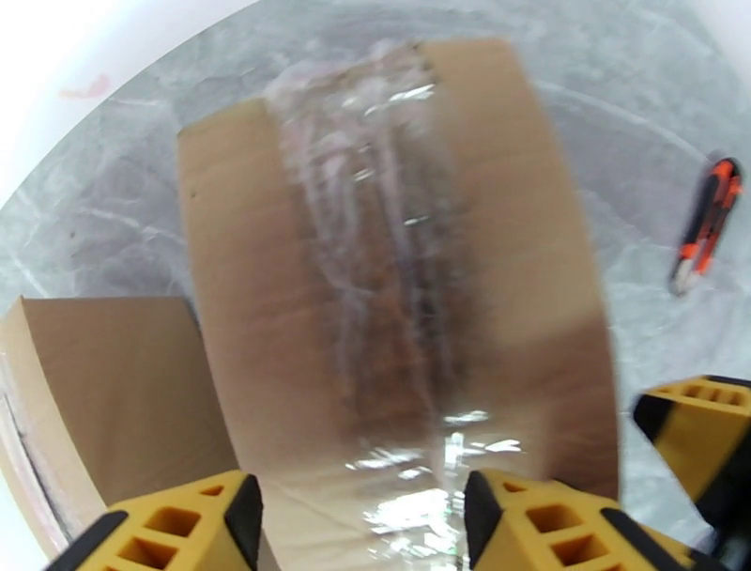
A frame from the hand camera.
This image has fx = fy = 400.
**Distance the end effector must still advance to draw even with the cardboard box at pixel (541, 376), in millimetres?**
28

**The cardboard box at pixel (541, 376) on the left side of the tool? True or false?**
False.

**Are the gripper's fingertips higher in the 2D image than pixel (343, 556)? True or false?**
True.

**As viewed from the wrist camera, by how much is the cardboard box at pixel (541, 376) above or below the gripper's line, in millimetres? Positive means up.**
11

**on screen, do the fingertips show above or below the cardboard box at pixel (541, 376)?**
Below.

